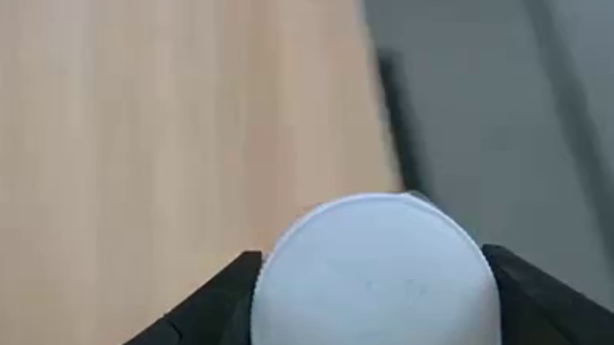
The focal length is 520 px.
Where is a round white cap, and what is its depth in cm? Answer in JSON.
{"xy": [375, 323], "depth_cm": 8.9}
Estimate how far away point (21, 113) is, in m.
0.201
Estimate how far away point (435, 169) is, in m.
1.388
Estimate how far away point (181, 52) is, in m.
0.235
